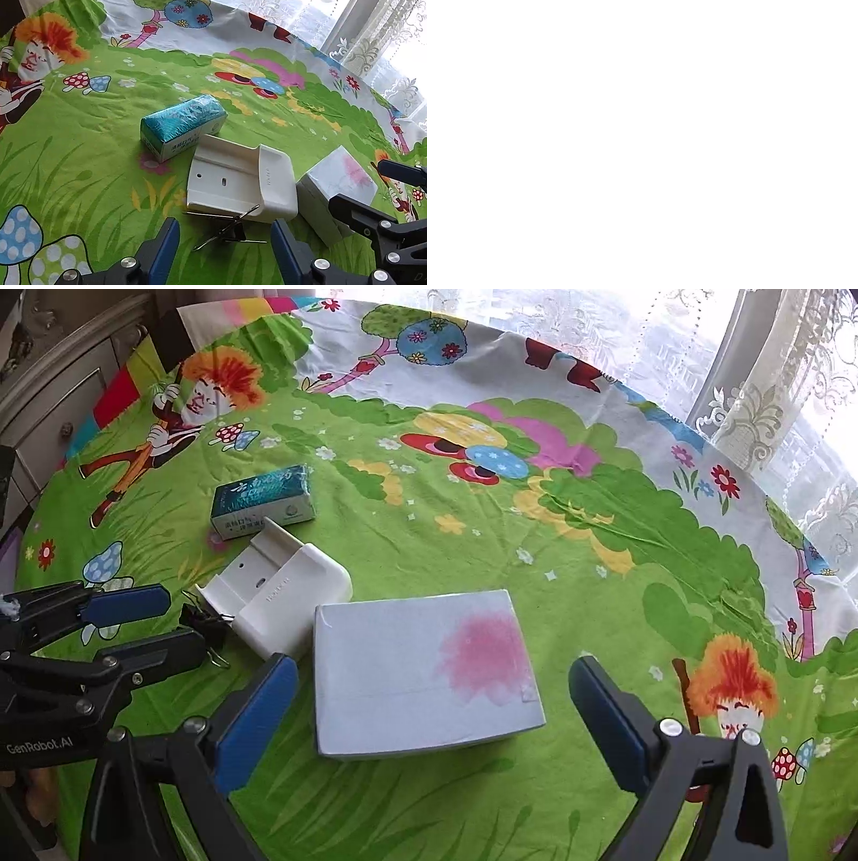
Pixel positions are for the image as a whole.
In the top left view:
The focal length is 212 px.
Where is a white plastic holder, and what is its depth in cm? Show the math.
Position in the image: (241, 182)
Edges: (189, 172), (296, 187)
Span in the image = sqrt((296 - 189)^2 + (187 - 172)^2) = 108 px
Actual span ≈ 8.5 cm
Depth = focal length * actual span / span in the image = 212 * 8.5 / 108 = 16.7 cm
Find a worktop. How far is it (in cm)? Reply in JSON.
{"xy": [91, 149], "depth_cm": 14.6}
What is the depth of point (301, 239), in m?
0.161
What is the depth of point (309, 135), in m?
0.256
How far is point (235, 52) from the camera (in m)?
0.343
